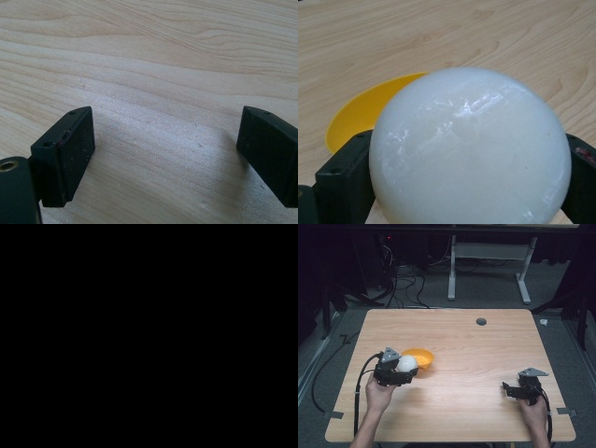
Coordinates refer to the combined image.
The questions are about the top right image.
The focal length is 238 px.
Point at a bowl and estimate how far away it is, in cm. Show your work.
Pixel: (362, 112)
Edges: (325, 138), (424, 72)
Size in the image = √((424 - 325)² + (138 - 72)²) = 119 px
Actual size ≈ 9.7 cm
Depth = focal length · actual size / size in the image = 238 · 9.7 / 119 = 19.4 cm
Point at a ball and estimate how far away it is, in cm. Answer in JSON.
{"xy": [468, 161], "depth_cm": 6.8}
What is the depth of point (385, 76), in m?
0.281
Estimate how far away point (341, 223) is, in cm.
6.8
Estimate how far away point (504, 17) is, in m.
0.362
